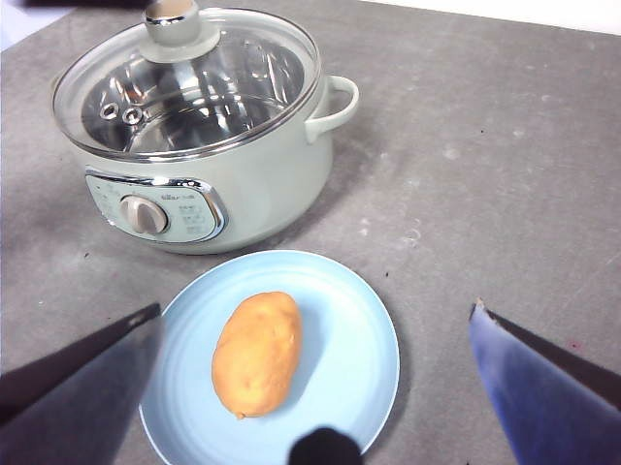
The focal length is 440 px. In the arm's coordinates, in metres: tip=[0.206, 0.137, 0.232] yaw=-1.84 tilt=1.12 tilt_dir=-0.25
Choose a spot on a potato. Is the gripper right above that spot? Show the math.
Potato: pixel (257, 352)
Spot straight below the gripper: below the image
Offset right in the image ≈ -0.046 m
Offset up in the image ≈ 0.073 m
Image right, in the arm's axes = (cos(yaw), sin(yaw)) = (cos(-1.84), sin(-1.84)) = (-0.266, -0.964)
Image up, in the arm's axes = (-sin(yaw), cos(yaw)) = (0.964, -0.266)
Move = offset right · image right + offset up · image up = -0.046 · (-0.266, -0.964) + 0.073 · (0.964, -0.266) = (0.083, 0.025) m
Goal = tip + move = (0.206, 0.137) + (0.083, 0.025) = (0.289, 0.162) m
Distance to move = √(0.083² + 0.025²) = 0.087 m
Lined up (within 0.02 m)? 0.087 ≥ 0.02, so no
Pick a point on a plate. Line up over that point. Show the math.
Plate: pixel (361, 330)
Spot straight below the gripper: below the image
Offset right in the image ≈ 0.031 m
Offset up in the image ≈ 0.116 m
Image right, in the arm's axes = (cos(yaw), sin(yaw)) = (cos(-1.84), sin(-1.84)) = (-0.266, -0.964)
Image up, in the arm's axes = (-sin(yaw), cos(yaw)) = (0.964, -0.266)
Move = offset right · image right + offset up · image up = 0.031 · (-0.266, -0.964) + 0.116 · (0.964, -0.266) = (0.104, -0.061) m
Goal = tip + move = (0.206, 0.137) + (0.104, -0.061) = (0.310, 0.076) m
Distance to move = √(0.104² + (-0.061)²) = 0.121 m
Lined up already (within 0.02 m)? 0.121 ≥ 0.02, so no
